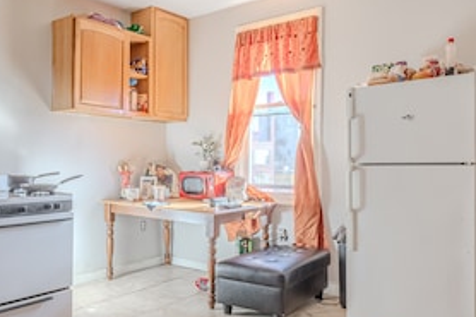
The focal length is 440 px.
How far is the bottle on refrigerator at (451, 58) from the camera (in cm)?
274.8
